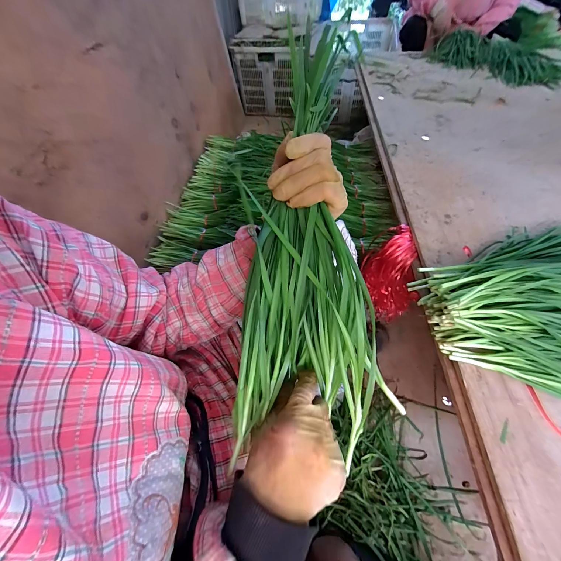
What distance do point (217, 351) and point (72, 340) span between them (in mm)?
227

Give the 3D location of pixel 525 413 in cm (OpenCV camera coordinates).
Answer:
(32.9, 17.9, 33.5)

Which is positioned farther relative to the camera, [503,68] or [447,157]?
[503,68]

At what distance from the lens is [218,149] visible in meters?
1.053

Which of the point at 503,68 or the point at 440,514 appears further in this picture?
the point at 503,68

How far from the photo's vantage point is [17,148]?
0.406 metres

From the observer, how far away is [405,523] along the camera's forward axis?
0.540 m

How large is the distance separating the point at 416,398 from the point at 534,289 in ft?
1.513

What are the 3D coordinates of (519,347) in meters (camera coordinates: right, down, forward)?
(0.348, 0.098, 0.362)

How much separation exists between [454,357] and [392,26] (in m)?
2.041

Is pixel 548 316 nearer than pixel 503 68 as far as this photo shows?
Yes

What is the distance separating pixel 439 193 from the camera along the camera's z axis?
0.585 metres

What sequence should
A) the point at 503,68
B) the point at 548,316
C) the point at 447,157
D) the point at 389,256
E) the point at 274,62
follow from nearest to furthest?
the point at 548,316, the point at 389,256, the point at 447,157, the point at 503,68, the point at 274,62

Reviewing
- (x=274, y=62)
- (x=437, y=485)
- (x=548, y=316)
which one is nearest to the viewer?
(x=548, y=316)

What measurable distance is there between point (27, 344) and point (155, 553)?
0.541ft

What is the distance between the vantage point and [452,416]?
660mm

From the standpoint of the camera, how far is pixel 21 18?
39.5 centimetres

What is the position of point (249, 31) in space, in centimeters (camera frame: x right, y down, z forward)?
(-17.4, -140.8, 140.7)

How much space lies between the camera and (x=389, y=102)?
87.4cm

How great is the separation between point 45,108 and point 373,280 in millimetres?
736

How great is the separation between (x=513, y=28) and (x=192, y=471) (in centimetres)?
199.8

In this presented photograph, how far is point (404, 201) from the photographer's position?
0.582m

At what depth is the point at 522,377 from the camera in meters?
0.354
